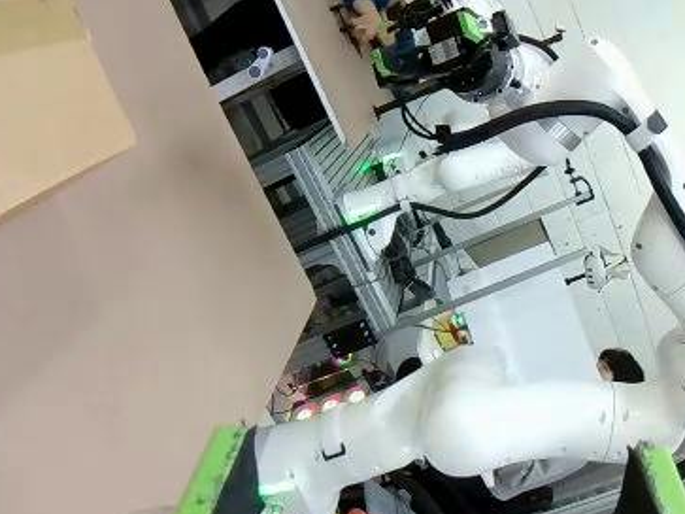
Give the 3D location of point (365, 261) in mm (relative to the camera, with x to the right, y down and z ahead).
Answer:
(61, 13, 1860)

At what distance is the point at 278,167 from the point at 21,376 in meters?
1.378

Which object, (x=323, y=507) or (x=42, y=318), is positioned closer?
(x=42, y=318)

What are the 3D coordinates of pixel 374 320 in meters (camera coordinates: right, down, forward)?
(0.088, 0.176, 1.900)

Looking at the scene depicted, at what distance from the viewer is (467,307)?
6.402ft

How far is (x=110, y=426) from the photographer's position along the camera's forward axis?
0.559 metres

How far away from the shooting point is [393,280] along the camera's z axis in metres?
2.034

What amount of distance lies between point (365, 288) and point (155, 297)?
120.4 cm

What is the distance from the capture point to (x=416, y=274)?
2.174 meters

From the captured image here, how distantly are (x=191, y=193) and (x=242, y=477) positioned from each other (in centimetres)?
75.1

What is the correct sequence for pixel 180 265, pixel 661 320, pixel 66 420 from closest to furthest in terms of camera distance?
pixel 66 420 → pixel 180 265 → pixel 661 320

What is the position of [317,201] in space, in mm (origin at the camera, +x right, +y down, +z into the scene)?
(-65, -146, 1798)

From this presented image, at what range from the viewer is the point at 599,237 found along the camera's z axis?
9.826 ft

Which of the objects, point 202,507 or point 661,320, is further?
point 661,320

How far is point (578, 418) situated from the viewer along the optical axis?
769mm

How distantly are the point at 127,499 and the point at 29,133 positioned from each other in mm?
308

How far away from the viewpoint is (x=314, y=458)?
879mm

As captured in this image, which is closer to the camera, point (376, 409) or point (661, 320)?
point (376, 409)

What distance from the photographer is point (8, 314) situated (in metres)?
0.499

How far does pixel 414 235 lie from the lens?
7.413 feet

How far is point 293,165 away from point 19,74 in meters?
1.344

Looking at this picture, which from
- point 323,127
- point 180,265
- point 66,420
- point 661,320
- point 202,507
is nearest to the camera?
point 202,507

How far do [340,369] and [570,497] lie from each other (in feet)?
4.965
